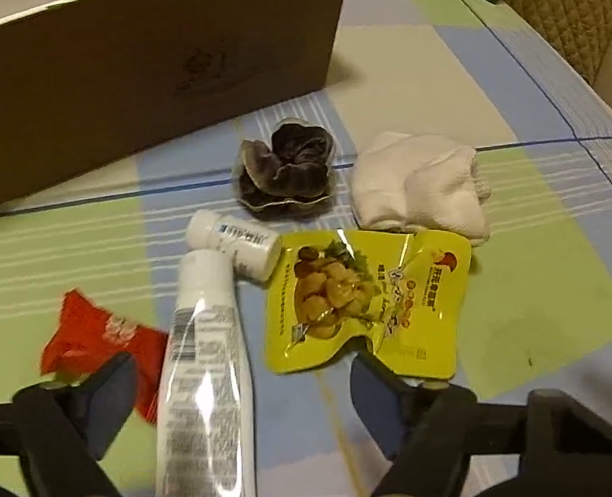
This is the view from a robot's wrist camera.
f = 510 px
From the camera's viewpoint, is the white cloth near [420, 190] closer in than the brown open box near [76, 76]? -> nope
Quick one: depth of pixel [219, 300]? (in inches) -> approximately 9.3 inches
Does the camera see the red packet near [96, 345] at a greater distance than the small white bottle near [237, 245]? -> nope
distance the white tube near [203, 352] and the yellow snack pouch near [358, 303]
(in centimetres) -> approximately 7.9 centimetres
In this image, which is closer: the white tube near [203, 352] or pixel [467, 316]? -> the white tube near [203, 352]
